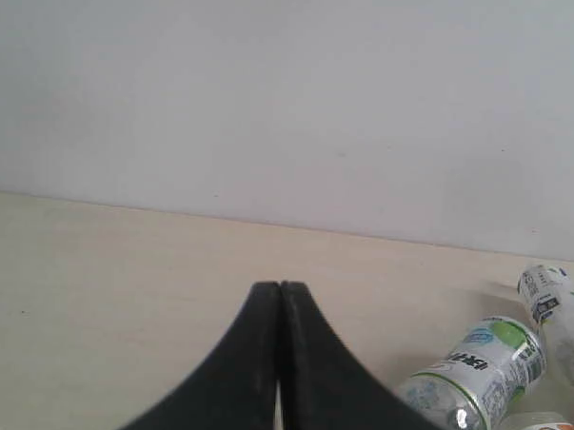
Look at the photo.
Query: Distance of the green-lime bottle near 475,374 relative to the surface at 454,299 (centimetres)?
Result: 24
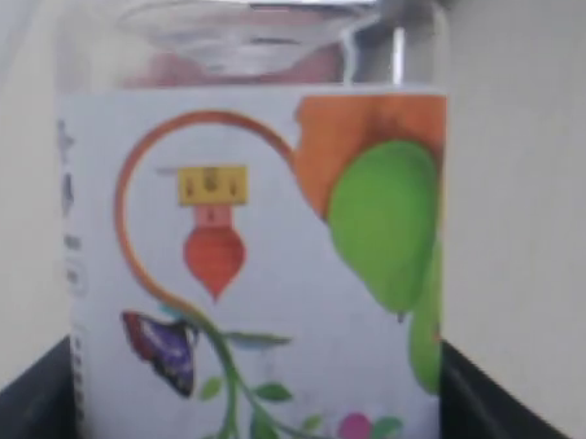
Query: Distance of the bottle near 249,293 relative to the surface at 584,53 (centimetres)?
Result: 33
